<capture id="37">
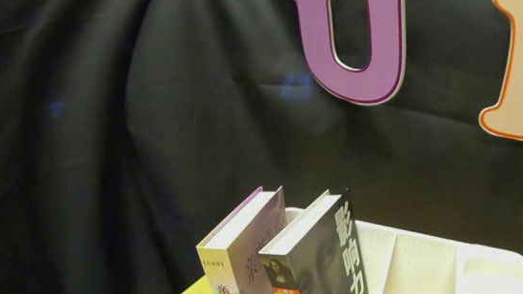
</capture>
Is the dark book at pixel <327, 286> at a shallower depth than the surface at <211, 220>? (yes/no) yes
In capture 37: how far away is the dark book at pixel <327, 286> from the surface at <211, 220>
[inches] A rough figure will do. 20 inches
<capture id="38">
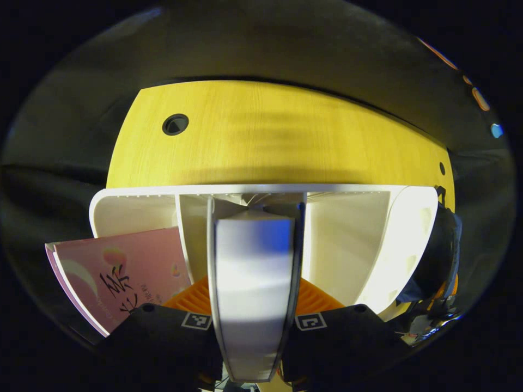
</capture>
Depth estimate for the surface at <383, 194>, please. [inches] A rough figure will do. 5 inches
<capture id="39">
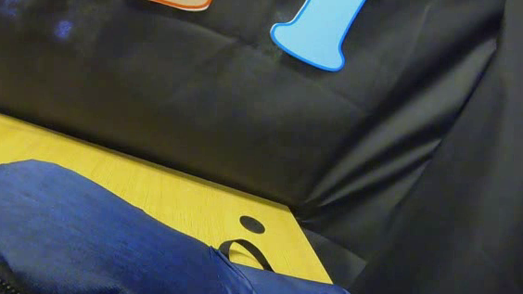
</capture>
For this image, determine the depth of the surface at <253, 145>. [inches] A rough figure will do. 24 inches
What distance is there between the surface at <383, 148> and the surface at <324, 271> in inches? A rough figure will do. 14 inches
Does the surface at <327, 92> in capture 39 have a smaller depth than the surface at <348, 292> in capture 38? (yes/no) no
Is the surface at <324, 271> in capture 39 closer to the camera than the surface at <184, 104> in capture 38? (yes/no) no
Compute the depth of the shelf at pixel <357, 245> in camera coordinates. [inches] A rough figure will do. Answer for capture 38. 6 inches
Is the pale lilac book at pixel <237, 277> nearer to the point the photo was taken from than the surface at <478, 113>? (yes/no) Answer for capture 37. yes
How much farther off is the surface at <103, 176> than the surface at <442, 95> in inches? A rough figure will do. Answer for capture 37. 7 inches
